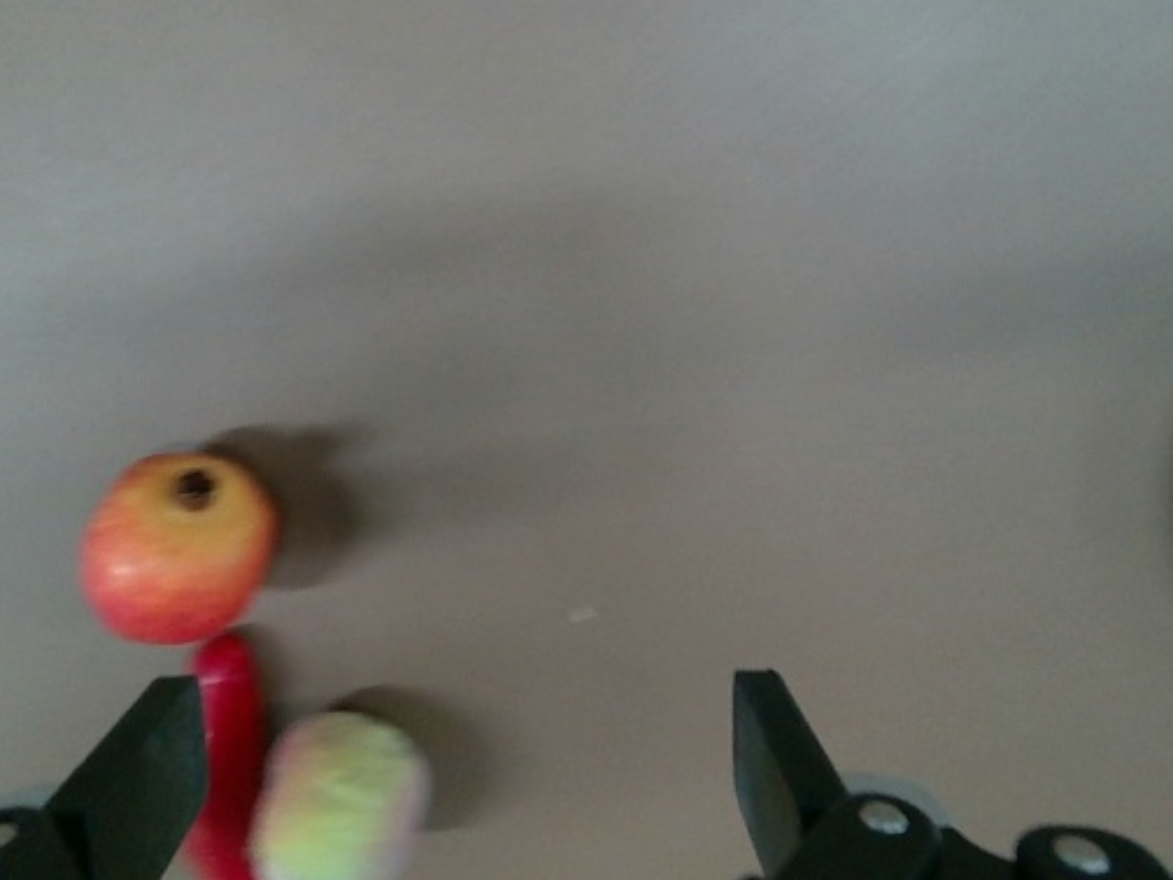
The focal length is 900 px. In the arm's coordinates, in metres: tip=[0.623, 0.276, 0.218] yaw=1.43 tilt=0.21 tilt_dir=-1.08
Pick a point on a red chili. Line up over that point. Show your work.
Red chili: pixel (229, 729)
Where the gripper would land: (589, 378)
Gap right in the image ≈ -0.163 m
Gap up in the image ≈ -0.166 m
Image right, in the arm's axes = (cos(yaw), sin(yaw)) = (cos(1.43), sin(1.43)) = (0.140, 0.990)
Image up, in the arm's axes = (-sin(yaw), cos(yaw)) = (-0.990, 0.140)
Move = gap right · image right + gap up · image up = -0.163 · (0.140, 0.990) + (-0.166) · (-0.990, 0.140) = (0.142, -0.185) m
New position = tip + move = (0.623, 0.276) + (0.142, -0.185) = (0.765, 0.091) m
Distance to move = √(0.142² + (-0.185)²) = 0.233 m
Lined up before moving (within 0.02 m)? 0.233 ≥ 0.02, so no
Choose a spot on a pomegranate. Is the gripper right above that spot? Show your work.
Pomegranate: pixel (182, 548)
Where the gripper would land: (589, 378)
Gap right in the image ≈ -0.159 m
Gap up in the image ≈ -0.061 m
Image right, in the arm's axes = (cos(yaw), sin(yaw)) = (cos(1.43), sin(1.43)) = (0.140, 0.990)
Image up, in the arm's axes = (-sin(yaw), cos(yaw)) = (-0.990, 0.140)
Move = gap right · image right + gap up · image up = -0.159 · (0.140, 0.990) + (-0.061) · (-0.990, 0.140) = (0.038, -0.166) m
New position = tip + move = (0.623, 0.276) + (0.038, -0.166) = (0.661, 0.110) m
Distance to move = √(0.038² + (-0.166)²) = 0.170 m
Lined up (within 0.02 m)? 0.170 ≥ 0.02, so no
